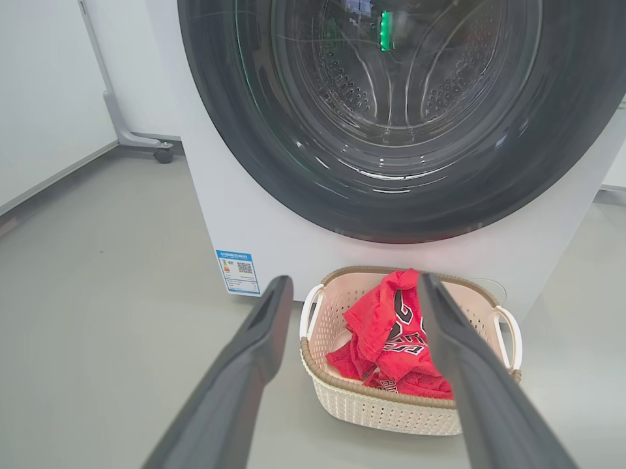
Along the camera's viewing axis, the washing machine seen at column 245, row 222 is 0.51 m out.
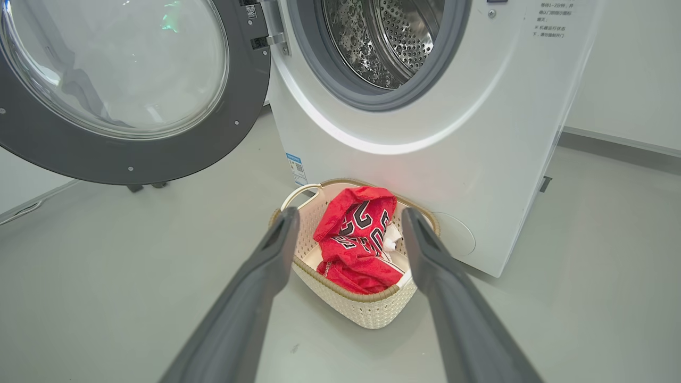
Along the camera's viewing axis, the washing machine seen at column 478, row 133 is 0.36 m out.
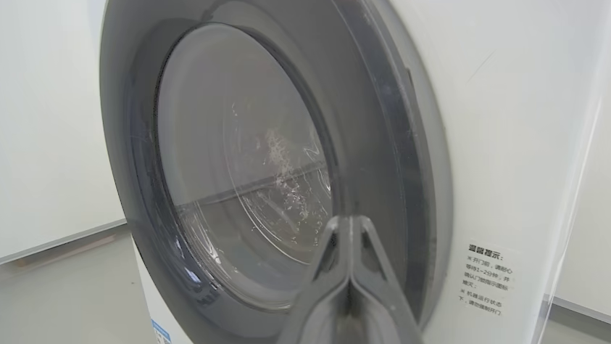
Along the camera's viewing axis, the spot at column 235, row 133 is 0.38 m out.
